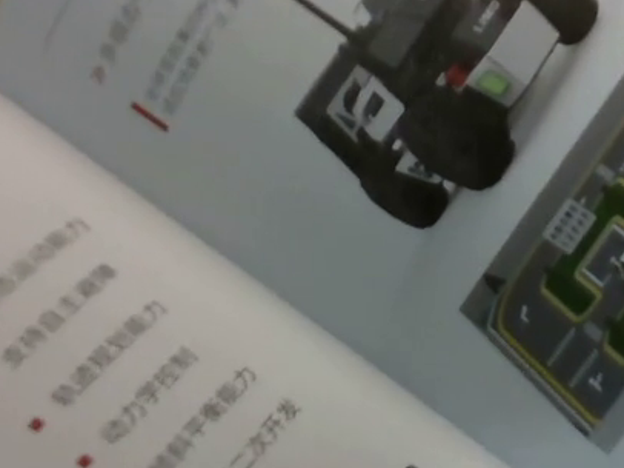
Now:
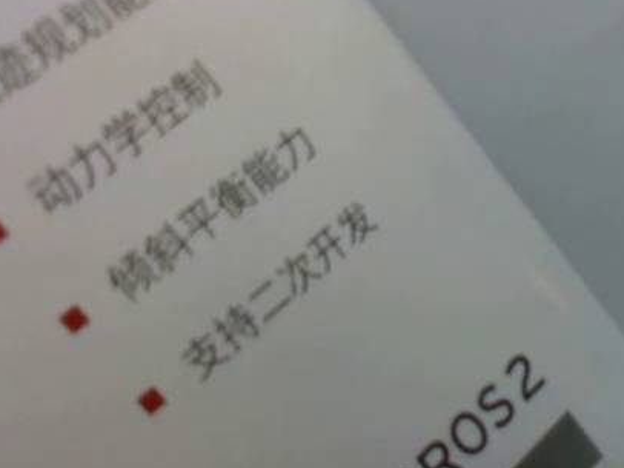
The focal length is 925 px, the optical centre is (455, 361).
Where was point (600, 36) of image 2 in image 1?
[405, 278]
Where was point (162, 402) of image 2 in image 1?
out of view
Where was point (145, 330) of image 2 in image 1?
out of view
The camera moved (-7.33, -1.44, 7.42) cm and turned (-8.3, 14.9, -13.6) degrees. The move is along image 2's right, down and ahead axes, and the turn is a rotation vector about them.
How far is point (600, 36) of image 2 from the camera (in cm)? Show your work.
Match in image 1: (405, 278)
Lens distortion: small
With the camera's turn undone = (405, 278) rotated by (8.3, -14.9, 13.6) degrees = (192, 93)
Parallax in x = 192 - 600 = -408 px
Pixels from centre = 192 - 455 = -263 px
Depth = (focal length · move right - pixels from centre · move ahead) / parallax = (925 · (-7.33) - (-263) · 7.42) / (-408) = (-6780.25 - (-1951.46)) / (-408) = -4828.79 / (-408) = 11.8 cm
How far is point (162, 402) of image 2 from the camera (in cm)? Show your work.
Match in image 1: out of view, so can't triangulate
Depth by eye ≈ 9.2 cm
